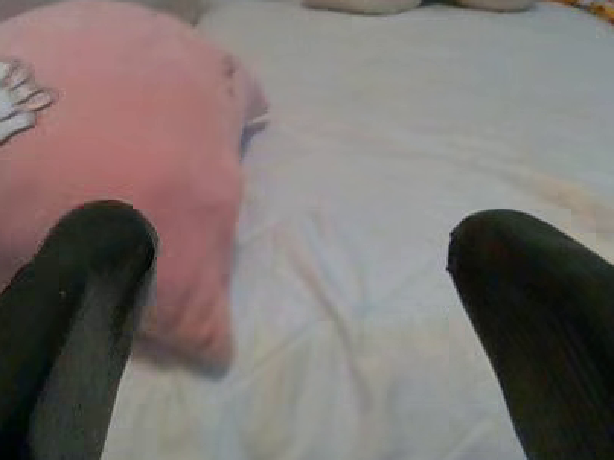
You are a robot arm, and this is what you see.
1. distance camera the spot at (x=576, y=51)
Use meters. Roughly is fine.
1.00m
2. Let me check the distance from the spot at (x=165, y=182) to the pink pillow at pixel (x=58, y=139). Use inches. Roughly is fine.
3in
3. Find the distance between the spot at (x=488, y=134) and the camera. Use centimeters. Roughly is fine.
69cm
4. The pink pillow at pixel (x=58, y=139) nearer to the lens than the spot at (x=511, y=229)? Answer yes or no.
No
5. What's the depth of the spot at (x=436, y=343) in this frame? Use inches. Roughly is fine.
16in
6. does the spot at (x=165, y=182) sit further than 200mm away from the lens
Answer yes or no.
Yes
